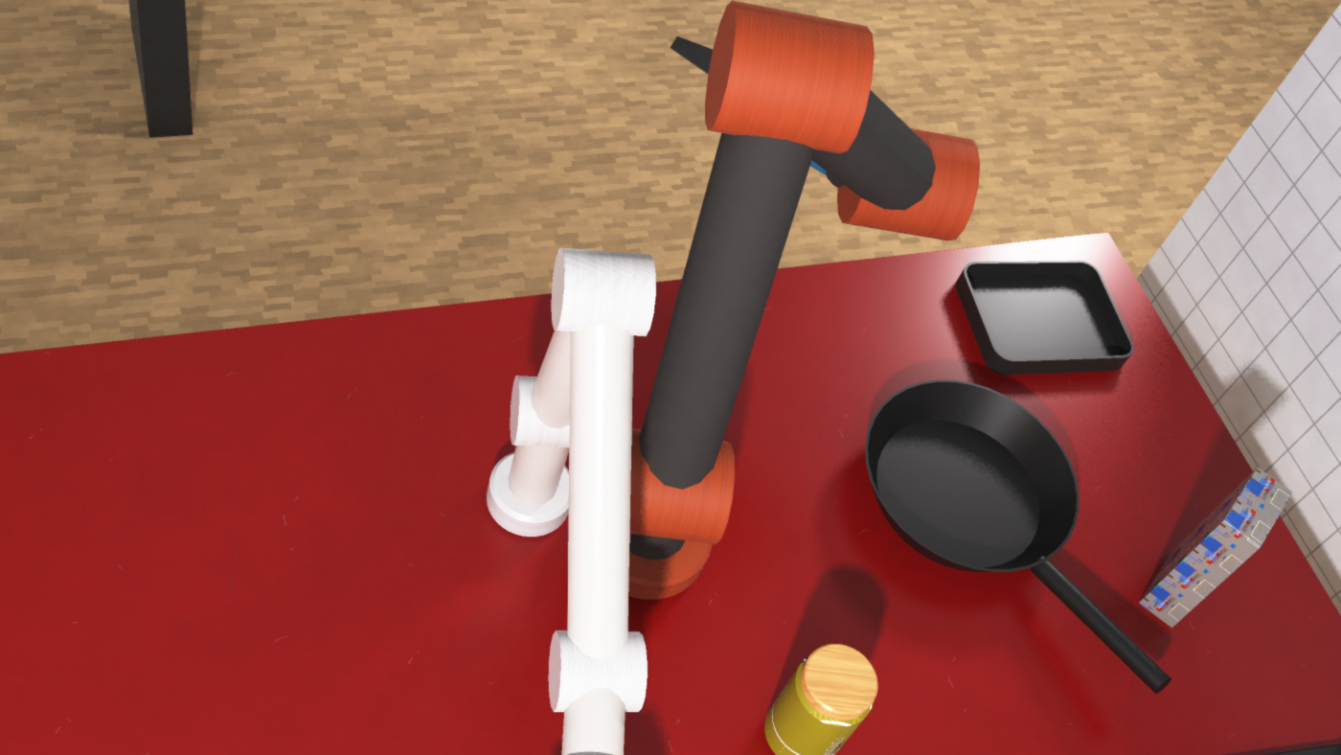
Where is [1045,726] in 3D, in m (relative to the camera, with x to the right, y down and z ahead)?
(0.369, 0.344, 1.422)

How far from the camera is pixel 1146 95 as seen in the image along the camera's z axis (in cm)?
344.7

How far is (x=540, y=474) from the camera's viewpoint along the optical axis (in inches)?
53.47

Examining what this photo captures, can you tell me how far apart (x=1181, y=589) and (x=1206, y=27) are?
258.9cm

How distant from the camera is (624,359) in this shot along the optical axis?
3.606 ft

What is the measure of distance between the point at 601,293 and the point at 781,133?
18.1 centimetres

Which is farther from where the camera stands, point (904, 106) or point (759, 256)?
point (904, 106)

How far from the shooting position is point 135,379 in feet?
4.680

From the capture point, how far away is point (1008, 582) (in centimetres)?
151.4

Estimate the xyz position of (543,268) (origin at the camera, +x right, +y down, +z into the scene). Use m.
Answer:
(-0.239, -0.205, 2.717)

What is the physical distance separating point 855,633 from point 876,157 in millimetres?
497

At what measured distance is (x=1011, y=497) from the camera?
1.576m

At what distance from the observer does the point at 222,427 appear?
1.416 meters

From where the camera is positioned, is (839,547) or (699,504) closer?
(699,504)

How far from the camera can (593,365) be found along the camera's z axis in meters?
1.092

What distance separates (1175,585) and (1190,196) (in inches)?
78.32

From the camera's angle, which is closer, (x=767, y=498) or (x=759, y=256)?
(x=759, y=256)
